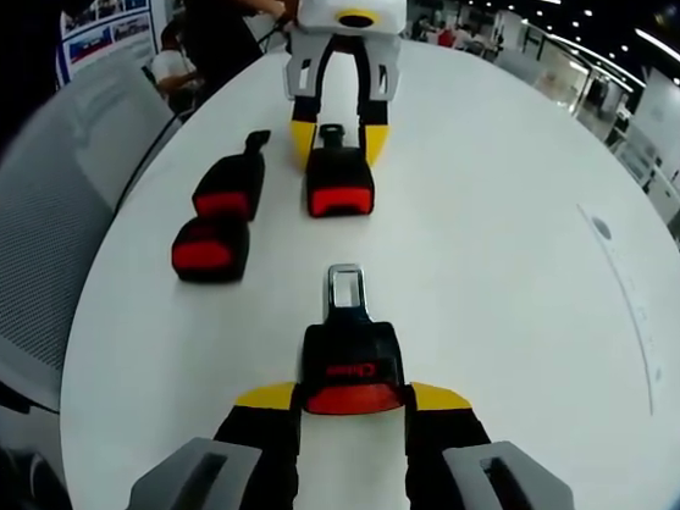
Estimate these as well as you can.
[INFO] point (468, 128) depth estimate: 32.6 cm
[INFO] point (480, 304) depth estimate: 16.1 cm
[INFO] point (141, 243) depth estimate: 18.9 cm
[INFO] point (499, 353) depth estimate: 14.0 cm
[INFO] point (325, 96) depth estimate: 37.1 cm
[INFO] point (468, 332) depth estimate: 15.0 cm
